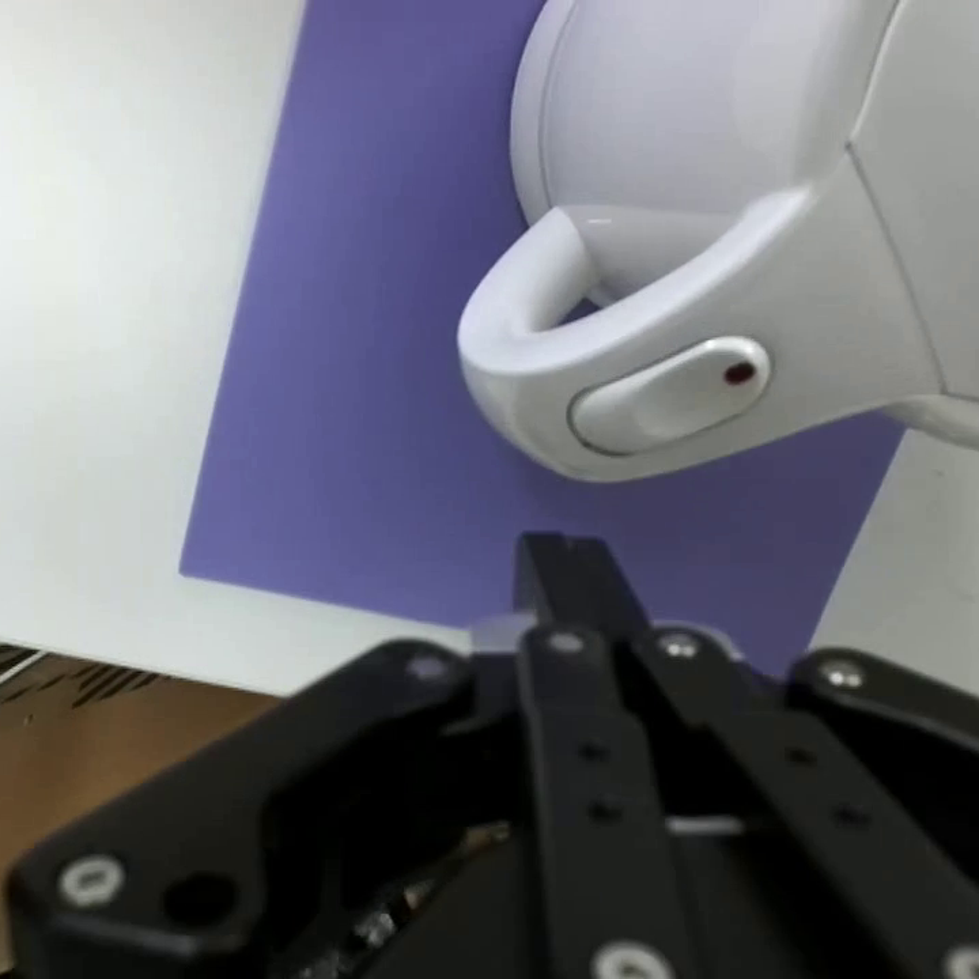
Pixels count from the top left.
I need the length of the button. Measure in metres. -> 0.038 m
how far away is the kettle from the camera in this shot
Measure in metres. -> 0.191 m
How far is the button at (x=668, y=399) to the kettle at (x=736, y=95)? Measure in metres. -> 0.060 m
